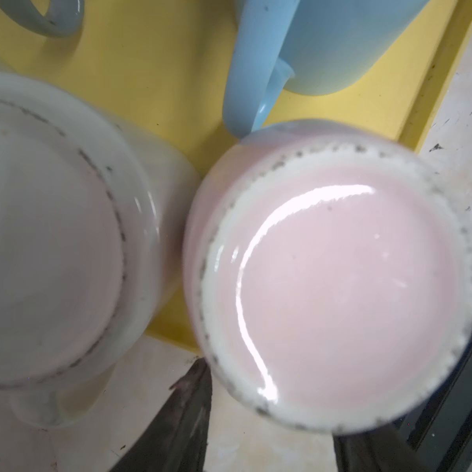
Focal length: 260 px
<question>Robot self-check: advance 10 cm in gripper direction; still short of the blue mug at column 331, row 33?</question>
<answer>No.</answer>
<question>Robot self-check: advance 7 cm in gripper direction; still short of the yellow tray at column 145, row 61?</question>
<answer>Yes.</answer>
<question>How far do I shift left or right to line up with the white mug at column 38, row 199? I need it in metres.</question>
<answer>Measured left/right from the fingertips, the white mug at column 38, row 199 sits 0.057 m left.</answer>
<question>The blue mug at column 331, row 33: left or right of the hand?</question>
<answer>To bring the tool in line with the blue mug at column 331, row 33, nudge it right.</answer>
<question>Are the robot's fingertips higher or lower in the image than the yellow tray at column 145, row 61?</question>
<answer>The robot's fingertips are lower in the image.</answer>
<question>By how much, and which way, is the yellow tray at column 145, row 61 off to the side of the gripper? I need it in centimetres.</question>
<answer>Measured left/right from the fingertips, the yellow tray at column 145, row 61 sits 6.1 cm left.</answer>
